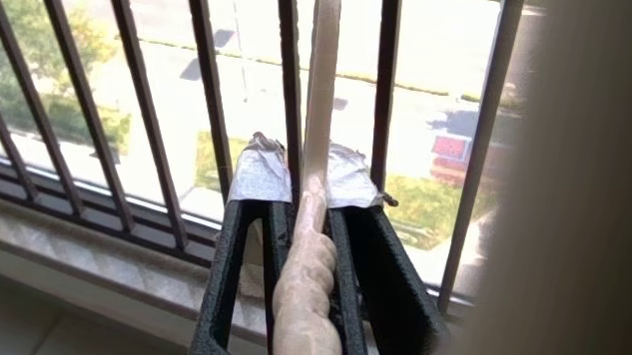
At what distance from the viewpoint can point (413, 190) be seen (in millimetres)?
1037

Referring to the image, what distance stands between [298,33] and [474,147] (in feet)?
0.937

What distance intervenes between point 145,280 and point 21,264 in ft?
1.199

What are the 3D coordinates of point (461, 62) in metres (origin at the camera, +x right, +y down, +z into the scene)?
(0.182, -0.144, 0.846)

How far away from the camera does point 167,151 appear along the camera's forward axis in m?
1.203

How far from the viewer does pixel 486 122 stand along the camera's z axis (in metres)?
0.875

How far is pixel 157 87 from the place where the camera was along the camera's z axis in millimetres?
1087

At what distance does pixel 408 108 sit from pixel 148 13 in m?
0.415

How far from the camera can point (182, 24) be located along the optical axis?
0.967m

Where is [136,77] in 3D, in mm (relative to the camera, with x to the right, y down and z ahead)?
(-297, -165, 1057)

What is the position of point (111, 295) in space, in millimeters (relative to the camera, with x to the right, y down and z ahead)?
(-460, 268, 1423)

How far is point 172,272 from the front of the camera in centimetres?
136.0

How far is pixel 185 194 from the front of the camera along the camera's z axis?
1.295 metres

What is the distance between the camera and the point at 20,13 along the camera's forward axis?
1.082 metres

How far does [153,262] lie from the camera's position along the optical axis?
1.376 m
